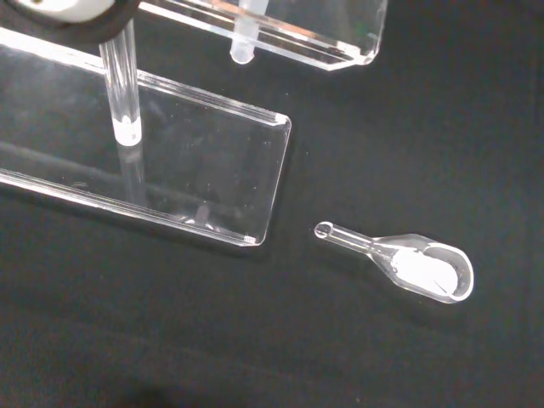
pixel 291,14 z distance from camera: 16.3 centimeters.
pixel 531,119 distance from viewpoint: 40.5 centimeters.
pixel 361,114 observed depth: 37.3 centimeters.
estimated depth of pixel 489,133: 39.1 centimeters.
